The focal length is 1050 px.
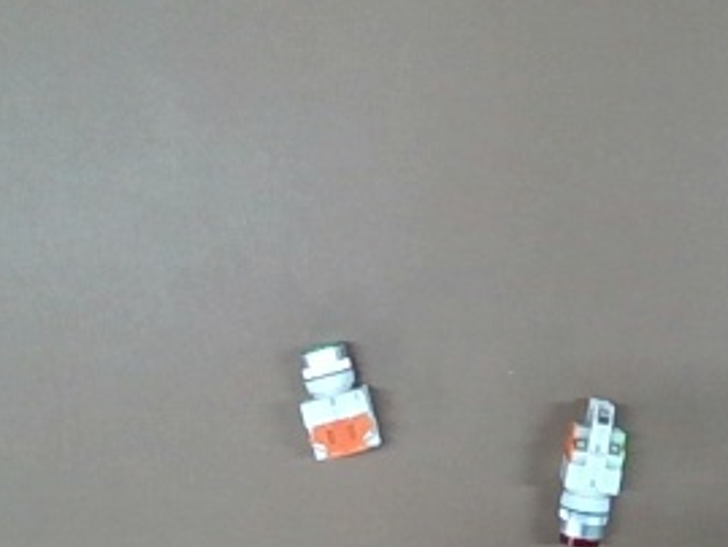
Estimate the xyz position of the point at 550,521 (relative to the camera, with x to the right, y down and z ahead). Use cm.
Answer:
(11.0, 14.6, 60.2)

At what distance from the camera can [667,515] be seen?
0.597 m

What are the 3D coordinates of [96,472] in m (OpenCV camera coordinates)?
(-0.155, 0.117, 0.623)

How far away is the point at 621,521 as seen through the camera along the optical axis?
59.9 cm

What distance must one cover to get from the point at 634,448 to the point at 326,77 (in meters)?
0.279

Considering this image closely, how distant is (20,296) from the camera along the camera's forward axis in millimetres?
627

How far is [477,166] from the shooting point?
60.8 cm

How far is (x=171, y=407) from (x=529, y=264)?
0.733ft

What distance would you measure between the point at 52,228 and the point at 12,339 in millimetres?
68

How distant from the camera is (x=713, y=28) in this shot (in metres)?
0.599

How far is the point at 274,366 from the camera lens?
0.615m

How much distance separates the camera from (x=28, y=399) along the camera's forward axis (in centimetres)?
62.6

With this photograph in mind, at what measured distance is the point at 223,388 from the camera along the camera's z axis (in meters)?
0.618

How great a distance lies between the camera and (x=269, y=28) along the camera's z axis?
61.8cm

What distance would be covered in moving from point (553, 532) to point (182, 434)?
224 millimetres

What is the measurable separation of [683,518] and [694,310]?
124 millimetres

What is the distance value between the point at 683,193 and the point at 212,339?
28.5 centimetres

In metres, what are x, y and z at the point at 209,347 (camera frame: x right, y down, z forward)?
(-0.088, 0.044, 0.618)
